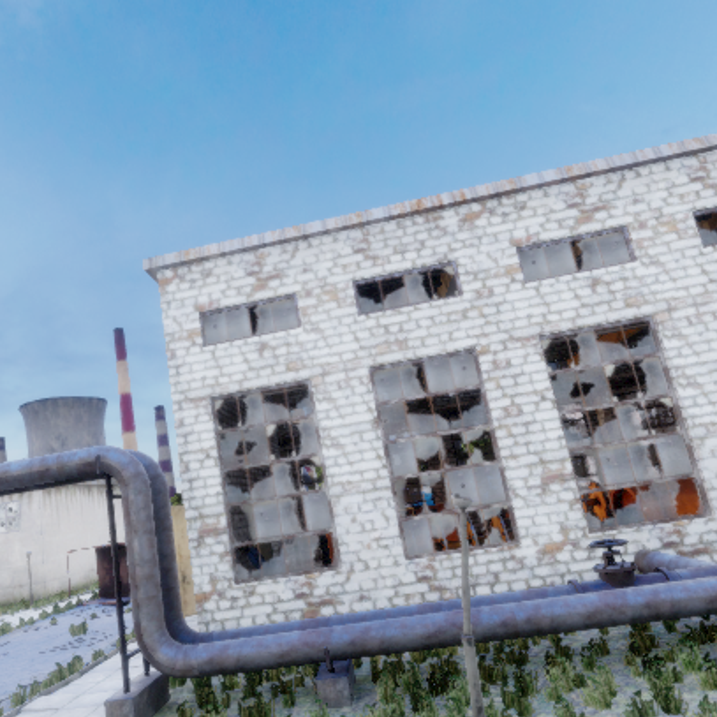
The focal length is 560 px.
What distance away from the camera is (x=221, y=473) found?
49.5ft

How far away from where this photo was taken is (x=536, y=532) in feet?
47.5

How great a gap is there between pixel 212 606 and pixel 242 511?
19.8 ft

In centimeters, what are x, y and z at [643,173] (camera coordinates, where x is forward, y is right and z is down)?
(1670, 749, -489)

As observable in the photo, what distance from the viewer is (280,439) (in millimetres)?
32366

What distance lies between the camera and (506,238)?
16.4 meters

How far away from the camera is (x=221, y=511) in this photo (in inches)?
578

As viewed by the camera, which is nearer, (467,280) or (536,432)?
(536,432)

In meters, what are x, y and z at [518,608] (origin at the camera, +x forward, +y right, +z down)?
(10.01, 2.72, 4.38)

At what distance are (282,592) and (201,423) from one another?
503cm

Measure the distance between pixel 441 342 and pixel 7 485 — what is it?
11.1 metres

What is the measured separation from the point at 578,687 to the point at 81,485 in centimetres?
4148

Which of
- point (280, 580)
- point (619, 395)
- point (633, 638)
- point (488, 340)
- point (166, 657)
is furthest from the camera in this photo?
point (619, 395)

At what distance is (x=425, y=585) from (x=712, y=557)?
6690 millimetres

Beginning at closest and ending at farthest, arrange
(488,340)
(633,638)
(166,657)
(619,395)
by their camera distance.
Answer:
(166,657) → (633,638) → (488,340) → (619,395)

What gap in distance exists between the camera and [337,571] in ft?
46.9

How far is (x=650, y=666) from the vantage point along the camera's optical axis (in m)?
9.78

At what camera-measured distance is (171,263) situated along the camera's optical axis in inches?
635

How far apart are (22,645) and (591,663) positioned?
2021 centimetres

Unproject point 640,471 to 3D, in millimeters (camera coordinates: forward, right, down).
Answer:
(33635, 15449, 6448)

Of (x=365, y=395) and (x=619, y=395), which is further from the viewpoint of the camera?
(x=619, y=395)

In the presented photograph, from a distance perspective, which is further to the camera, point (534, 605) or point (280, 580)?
point (280, 580)

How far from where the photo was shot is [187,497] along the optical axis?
48.5 feet
